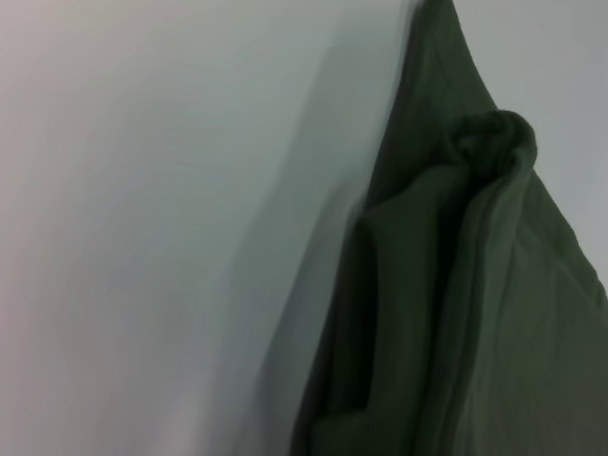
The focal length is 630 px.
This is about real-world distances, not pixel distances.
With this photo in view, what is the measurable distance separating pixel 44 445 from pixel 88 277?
1.34 inches

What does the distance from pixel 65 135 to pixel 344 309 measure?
10.2cm

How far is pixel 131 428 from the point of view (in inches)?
5.53

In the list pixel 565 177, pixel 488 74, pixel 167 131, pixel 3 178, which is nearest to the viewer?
pixel 3 178

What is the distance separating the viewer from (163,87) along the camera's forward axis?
15.3 cm

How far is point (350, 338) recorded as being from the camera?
0.197m

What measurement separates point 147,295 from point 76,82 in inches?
1.94

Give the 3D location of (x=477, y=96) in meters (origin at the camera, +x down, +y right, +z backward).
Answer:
(-0.057, 0.074, -0.276)

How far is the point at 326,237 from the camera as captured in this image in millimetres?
201

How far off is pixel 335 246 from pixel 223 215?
50 mm

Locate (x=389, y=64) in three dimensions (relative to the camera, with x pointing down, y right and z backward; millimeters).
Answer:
(-60, 31, -237)

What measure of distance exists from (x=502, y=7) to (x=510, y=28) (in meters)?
0.013

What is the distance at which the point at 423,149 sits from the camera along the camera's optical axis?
0.776 feet

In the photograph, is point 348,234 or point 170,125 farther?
point 348,234

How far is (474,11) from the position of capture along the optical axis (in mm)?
296

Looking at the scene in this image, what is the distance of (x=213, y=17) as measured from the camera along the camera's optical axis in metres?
0.167

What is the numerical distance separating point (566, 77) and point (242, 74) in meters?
0.296

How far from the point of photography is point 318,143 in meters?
0.200

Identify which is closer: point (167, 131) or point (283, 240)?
point (167, 131)

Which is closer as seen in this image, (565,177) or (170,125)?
(170,125)

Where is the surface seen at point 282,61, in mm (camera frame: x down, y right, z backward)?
(-49, -6, -188)

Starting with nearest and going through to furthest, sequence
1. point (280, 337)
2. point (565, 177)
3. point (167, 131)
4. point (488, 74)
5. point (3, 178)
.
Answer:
point (3, 178)
point (167, 131)
point (280, 337)
point (488, 74)
point (565, 177)

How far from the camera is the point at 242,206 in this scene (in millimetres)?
172
